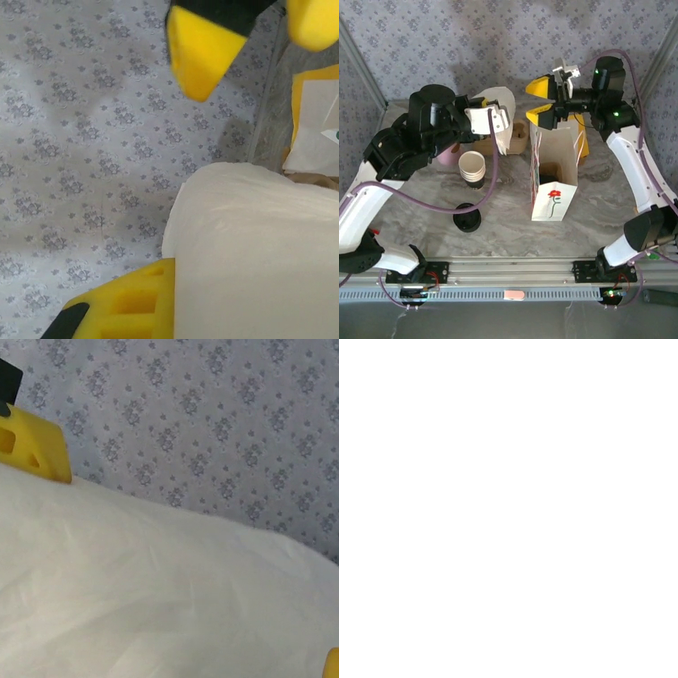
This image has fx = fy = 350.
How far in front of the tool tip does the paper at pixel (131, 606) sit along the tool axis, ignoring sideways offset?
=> 4.4 centimeters.
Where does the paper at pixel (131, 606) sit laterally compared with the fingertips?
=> Left: 0.8 centimeters.
